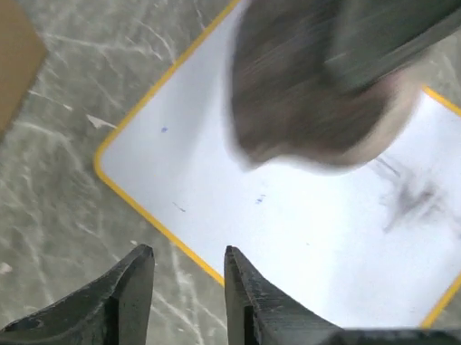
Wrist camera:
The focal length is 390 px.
[request] Would you say the glossy whiteboard at (369,237) is left or right of the gripper? Reply in plain English.
[reply] To center on the glossy whiteboard at (369,237), the arm must translate right.
[request] remaining fingertip advance to the glossy whiteboard at (369,237)? [cm] Reply in plain English.
[reply] The axial distance from the jaws to the glossy whiteboard at (369,237) is 13.0 cm.
